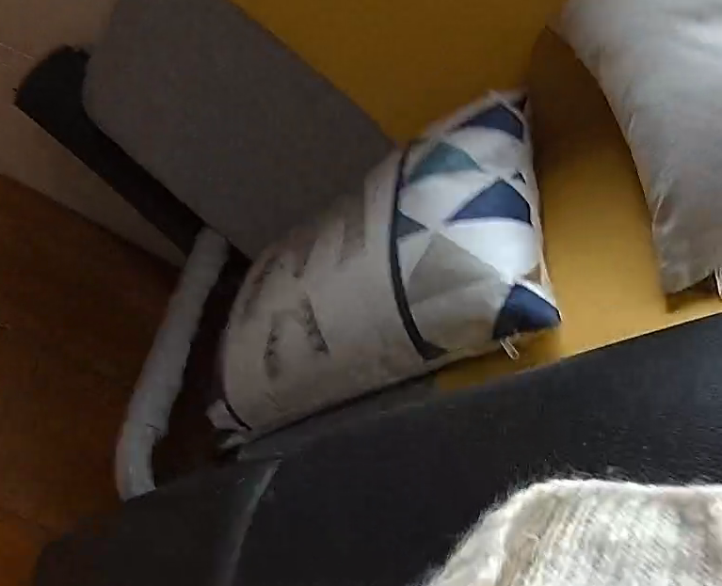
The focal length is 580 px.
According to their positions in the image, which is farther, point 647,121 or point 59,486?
point 59,486

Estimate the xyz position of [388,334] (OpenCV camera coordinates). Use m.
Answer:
(0.026, 0.040, 0.561)

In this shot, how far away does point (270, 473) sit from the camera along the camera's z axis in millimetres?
325

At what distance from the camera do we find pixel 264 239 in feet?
3.218

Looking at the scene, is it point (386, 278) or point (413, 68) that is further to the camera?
point (413, 68)

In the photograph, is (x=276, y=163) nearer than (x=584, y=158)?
No

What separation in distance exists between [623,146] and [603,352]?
0.438 metres

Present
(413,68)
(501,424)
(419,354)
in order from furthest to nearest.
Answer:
(413,68), (419,354), (501,424)

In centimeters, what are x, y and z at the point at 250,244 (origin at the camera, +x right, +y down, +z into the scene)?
(-18.8, -8.9, 100.5)

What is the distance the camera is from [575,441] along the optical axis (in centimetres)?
17.8

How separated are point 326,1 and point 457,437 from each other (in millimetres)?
614

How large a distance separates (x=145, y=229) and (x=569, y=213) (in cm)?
113.5

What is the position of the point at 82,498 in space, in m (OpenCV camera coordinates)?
(-0.608, 0.422, 1.097)

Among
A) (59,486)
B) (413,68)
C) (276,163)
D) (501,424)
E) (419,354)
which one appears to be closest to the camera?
(501,424)

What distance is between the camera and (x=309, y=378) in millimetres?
644

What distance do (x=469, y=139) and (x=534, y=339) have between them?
9.20 inches

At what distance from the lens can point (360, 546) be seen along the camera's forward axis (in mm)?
228

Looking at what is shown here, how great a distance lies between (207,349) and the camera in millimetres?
892

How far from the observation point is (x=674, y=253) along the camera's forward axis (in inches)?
16.12

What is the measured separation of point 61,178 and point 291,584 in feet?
4.370

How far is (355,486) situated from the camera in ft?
0.835

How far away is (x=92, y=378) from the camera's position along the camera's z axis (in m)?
1.240

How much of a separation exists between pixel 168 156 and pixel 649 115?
0.758 meters
